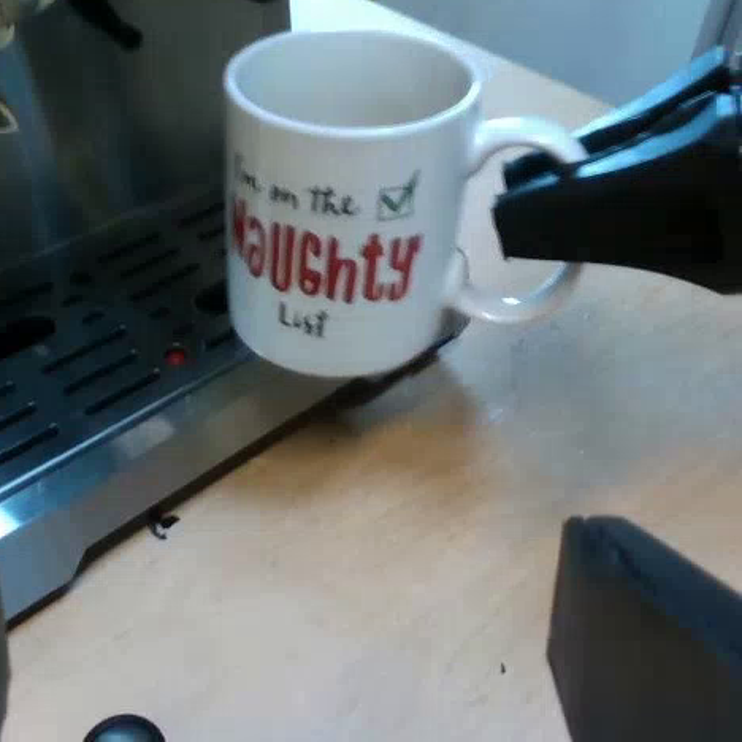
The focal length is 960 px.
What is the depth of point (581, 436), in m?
0.450
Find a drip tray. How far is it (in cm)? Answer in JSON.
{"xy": [45, 409], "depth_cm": 37.1}
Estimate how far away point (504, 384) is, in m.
0.474
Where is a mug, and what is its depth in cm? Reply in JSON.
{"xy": [346, 203], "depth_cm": 28.8}
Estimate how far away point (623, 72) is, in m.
1.406
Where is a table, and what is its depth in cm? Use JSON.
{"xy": [409, 520], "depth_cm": 40.9}
